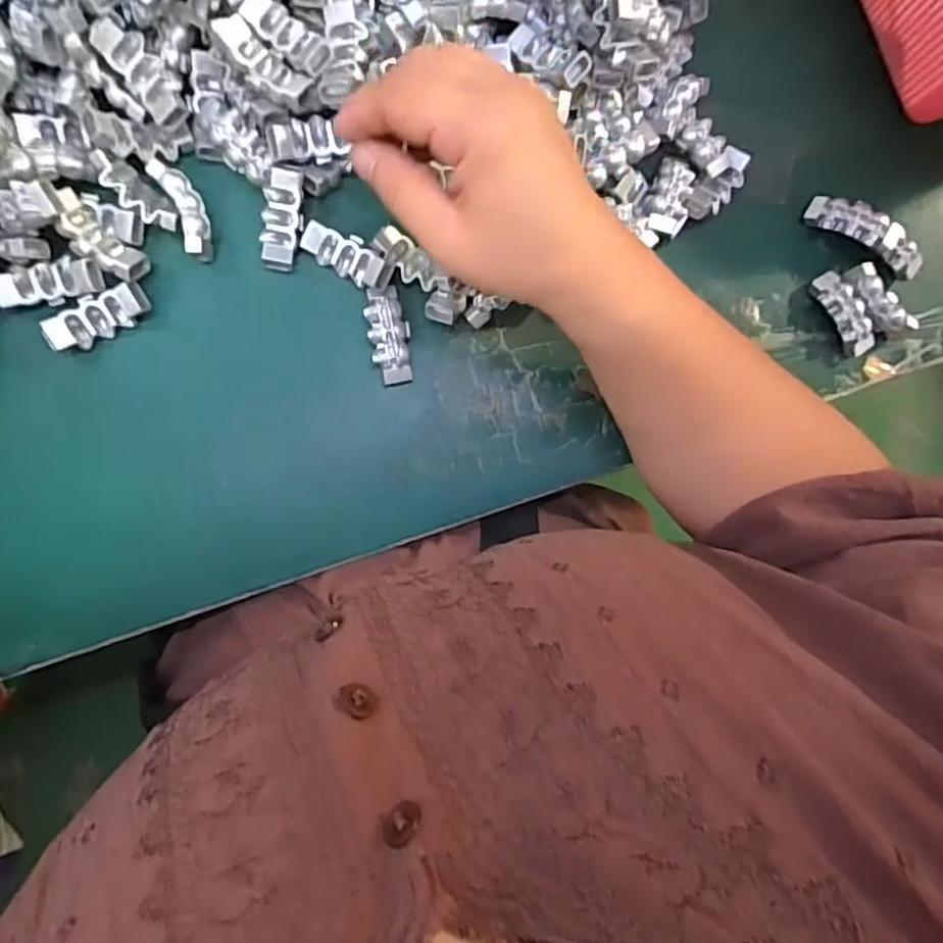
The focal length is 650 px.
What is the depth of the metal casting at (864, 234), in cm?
36.2
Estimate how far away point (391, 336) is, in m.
0.32
